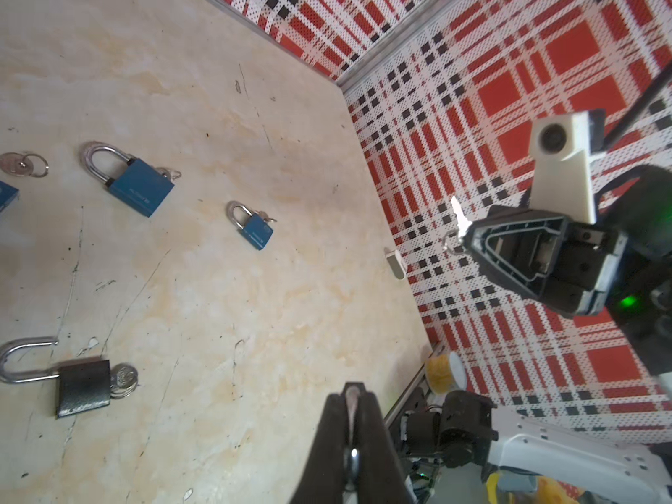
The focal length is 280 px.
Find the depth of the point at [175, 382].
[1] 54 cm
[2] 27 cm
=> [2]
What distance separates the point at [428, 311] from the camera?
[1] 49 cm
[2] 77 cm
=> [2]
Determine the additional camera distance of the point at [361, 379] over the point at [173, 478].
[1] 13 cm
[2] 21 cm
=> [2]
